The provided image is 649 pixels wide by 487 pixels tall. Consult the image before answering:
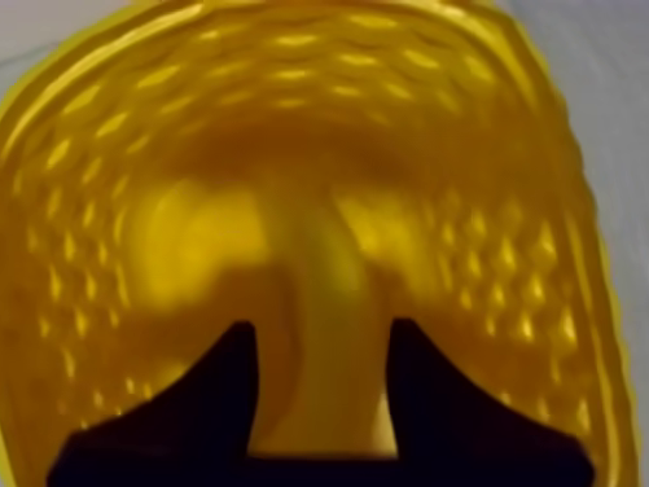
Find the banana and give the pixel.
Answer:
(314, 266)

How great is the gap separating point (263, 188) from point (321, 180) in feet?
0.09

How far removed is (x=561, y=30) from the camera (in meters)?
0.25

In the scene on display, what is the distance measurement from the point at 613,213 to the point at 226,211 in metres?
0.20

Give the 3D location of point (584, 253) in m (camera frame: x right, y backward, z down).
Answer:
(0.132, -0.232, 0.005)

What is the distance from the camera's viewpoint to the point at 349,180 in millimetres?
222

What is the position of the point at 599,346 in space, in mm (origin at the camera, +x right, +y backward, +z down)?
(140, -226, 53)

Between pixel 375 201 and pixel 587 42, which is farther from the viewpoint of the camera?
pixel 587 42

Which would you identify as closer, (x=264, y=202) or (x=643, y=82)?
(x=264, y=202)

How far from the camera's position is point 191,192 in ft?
0.74

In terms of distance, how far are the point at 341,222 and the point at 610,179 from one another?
149 mm

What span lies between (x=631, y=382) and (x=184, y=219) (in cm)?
24.2

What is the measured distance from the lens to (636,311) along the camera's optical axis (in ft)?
0.75

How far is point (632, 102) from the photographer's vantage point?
244mm

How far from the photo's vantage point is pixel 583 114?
0.24 m

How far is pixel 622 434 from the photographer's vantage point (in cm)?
22.1

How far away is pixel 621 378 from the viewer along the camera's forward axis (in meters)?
0.23
